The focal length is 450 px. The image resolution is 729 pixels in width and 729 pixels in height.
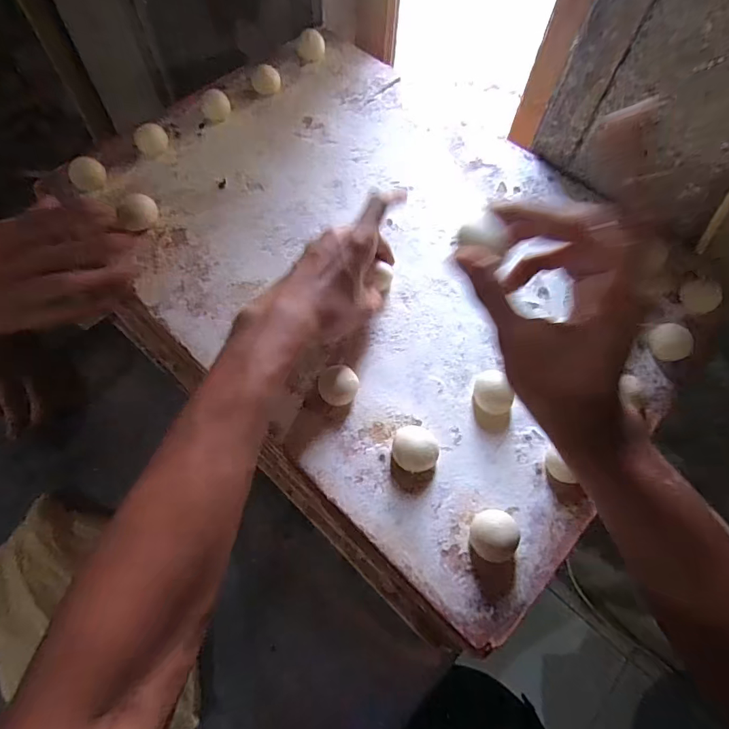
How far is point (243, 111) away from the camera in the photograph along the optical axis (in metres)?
0.532

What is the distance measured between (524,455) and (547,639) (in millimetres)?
1132

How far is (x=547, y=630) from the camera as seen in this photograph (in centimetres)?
120.7

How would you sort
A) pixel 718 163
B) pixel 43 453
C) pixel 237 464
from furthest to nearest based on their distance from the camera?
pixel 43 453 > pixel 718 163 > pixel 237 464

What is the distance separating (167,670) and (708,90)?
558mm

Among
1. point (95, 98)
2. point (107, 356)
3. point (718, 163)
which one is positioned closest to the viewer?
point (718, 163)

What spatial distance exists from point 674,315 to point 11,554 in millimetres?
721

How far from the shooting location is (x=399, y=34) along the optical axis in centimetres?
64.4

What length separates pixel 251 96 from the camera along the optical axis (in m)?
0.544

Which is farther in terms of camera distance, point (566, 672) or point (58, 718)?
point (566, 672)

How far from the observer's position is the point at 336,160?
1.633 feet

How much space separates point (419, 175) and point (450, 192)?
0.040 m

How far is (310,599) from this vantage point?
53.6 cm

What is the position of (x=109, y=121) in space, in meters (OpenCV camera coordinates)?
(-0.786, -0.749, 1.390)

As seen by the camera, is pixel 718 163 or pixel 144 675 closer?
pixel 144 675

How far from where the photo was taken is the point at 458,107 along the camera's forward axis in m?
0.547

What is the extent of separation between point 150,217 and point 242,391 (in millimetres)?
272

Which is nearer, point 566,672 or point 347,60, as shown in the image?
point 347,60

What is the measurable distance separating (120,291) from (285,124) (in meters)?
0.267

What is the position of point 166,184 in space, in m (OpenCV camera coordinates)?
(-0.210, -0.191, 0.479)

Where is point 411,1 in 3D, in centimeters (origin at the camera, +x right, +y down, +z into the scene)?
(6.2, -48.5, 60.3)

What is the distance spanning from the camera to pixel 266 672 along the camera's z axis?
48.2cm

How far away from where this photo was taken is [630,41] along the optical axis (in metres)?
0.394
